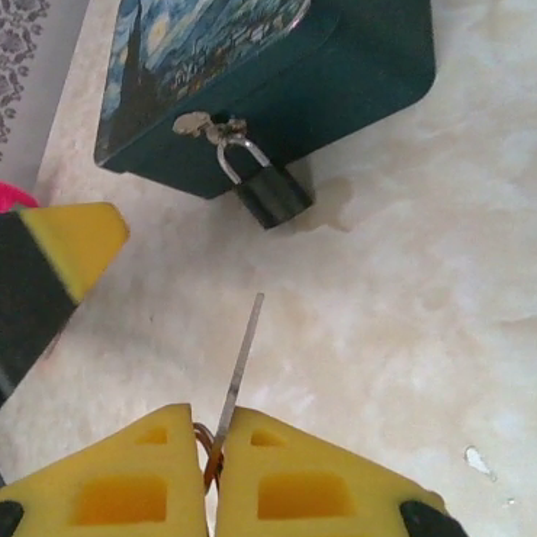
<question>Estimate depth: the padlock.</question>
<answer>10.8 in</answer>
